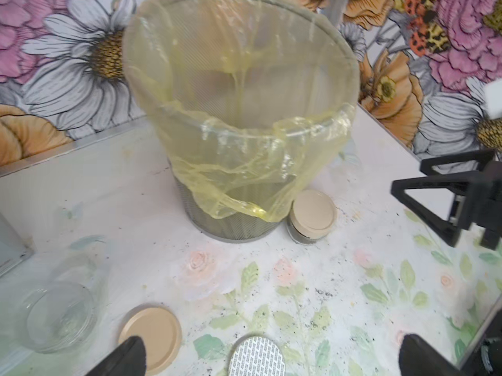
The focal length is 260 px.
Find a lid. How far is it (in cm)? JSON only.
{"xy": [152, 323], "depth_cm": 37.6}
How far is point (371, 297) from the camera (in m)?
0.466
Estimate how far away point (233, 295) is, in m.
0.428
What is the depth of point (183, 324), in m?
0.396
